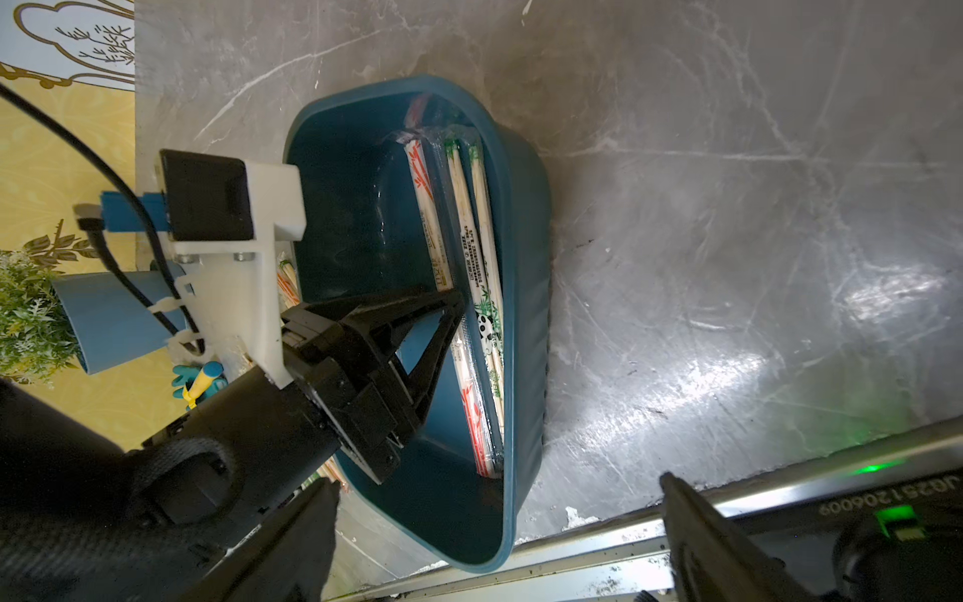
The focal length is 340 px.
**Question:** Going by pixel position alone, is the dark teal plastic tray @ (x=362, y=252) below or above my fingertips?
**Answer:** Above.

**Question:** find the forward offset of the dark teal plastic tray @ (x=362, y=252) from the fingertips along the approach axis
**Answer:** About 6.4 inches.

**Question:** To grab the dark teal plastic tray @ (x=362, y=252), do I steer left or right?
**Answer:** Left.

